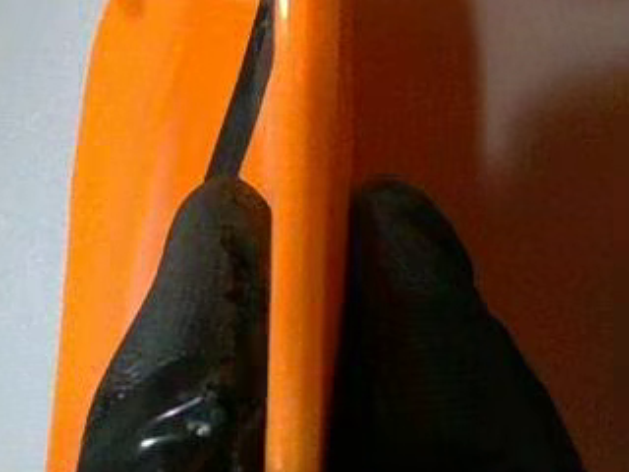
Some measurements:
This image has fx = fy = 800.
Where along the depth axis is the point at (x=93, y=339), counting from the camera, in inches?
Looks like 9.1 inches.
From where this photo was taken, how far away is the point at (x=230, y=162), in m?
About 0.136 meters.
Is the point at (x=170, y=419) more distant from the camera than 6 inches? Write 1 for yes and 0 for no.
0
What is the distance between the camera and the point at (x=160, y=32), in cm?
20.7 centimeters or so.
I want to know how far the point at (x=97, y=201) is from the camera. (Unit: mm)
That's 238 millimeters.
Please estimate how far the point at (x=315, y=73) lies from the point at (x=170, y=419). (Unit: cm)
About 2.9 centimeters, straight-line.
